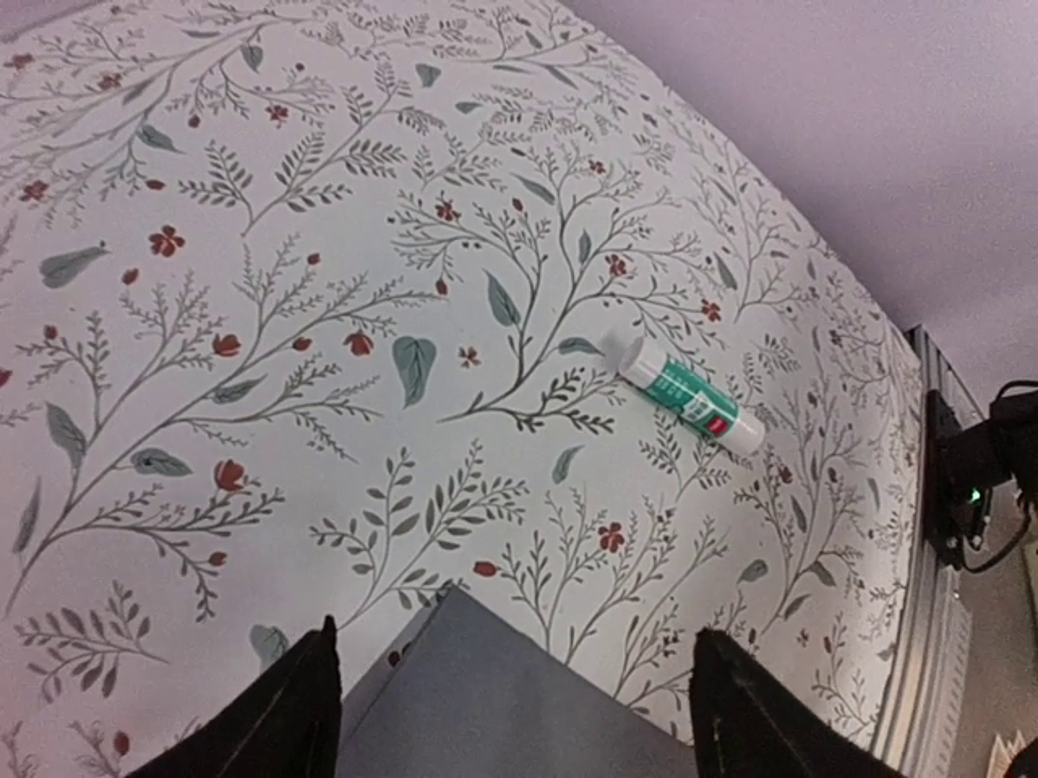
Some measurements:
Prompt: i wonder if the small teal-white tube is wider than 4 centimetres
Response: No

